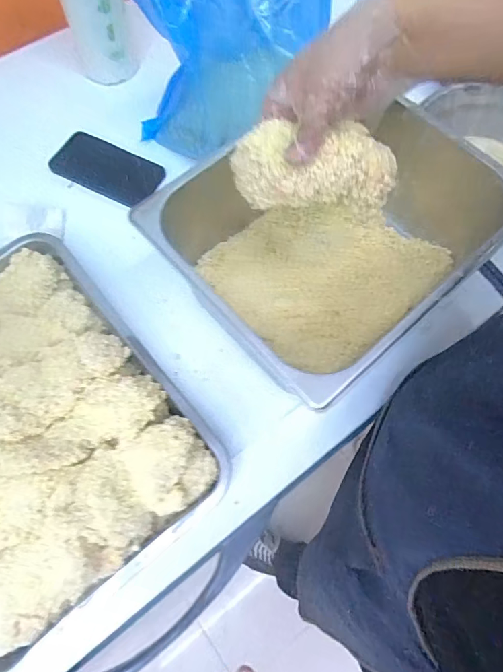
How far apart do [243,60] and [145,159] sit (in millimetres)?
202

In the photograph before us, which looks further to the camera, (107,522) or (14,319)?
(14,319)

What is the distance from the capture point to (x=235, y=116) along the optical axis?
1.759ft

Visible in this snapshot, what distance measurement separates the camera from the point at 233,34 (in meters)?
0.477

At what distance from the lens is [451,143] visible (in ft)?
1.555

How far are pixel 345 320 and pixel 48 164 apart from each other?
478mm

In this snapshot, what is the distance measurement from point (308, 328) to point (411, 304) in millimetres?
118

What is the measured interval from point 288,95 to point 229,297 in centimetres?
22.4

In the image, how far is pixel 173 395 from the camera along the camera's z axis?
49.6 centimetres

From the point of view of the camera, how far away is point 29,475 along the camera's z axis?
38.8 cm

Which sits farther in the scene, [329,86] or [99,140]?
[99,140]

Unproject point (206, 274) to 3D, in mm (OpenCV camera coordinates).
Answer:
(-54, -74, 522)

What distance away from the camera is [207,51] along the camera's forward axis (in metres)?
0.488

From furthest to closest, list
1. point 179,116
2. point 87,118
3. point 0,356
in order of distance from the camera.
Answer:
point 87,118, point 179,116, point 0,356

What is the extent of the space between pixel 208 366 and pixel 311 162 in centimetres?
26.3

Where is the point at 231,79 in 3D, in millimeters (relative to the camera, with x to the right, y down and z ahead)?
(-23, -299, 504)

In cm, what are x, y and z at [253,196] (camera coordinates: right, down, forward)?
(0.1, -12.3, 38.3)

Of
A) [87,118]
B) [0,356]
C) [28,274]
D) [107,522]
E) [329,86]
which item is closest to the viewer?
[329,86]

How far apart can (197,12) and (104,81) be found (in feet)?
0.961

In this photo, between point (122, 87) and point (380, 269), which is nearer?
point (380, 269)

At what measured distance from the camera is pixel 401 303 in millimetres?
488

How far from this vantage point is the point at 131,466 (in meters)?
0.405

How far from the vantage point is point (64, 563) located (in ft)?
1.265
